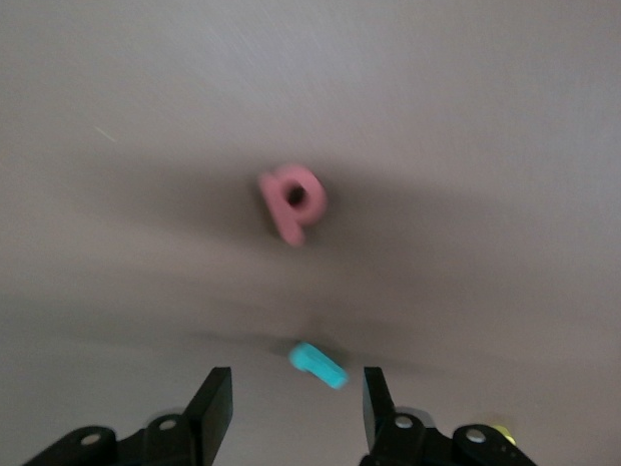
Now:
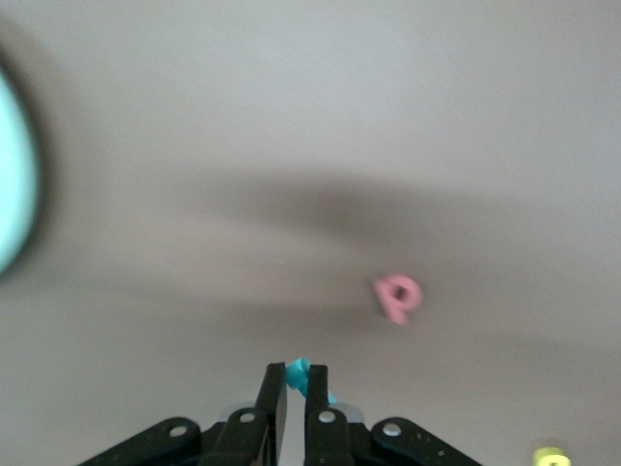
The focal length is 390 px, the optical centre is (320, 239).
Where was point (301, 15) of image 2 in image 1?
out of view
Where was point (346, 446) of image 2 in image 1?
on the gripper
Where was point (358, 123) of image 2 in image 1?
out of view
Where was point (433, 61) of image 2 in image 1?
out of view
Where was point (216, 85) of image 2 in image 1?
out of view
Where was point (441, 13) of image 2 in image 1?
out of view
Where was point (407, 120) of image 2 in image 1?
out of view
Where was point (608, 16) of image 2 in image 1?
out of view
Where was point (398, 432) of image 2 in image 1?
on the gripper
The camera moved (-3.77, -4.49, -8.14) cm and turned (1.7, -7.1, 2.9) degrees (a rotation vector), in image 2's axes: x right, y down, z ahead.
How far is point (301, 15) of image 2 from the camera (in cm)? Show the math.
In image 1: out of view, so can't triangulate
Depth ≈ 22.0 cm
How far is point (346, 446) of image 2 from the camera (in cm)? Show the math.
In image 1: it moves with the camera, so can't triangulate
Depth ≈ 9.8 cm
